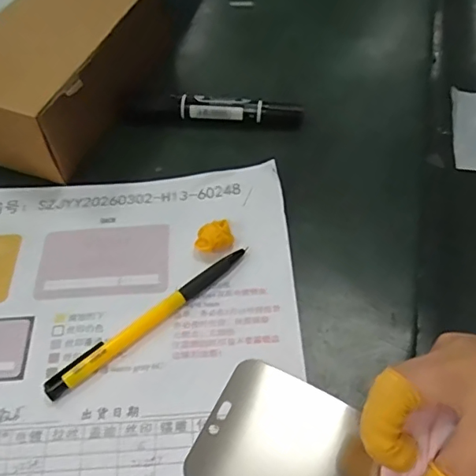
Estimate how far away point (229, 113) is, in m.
0.39
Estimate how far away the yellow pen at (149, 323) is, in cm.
30.5
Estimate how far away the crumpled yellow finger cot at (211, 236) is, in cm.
33.3
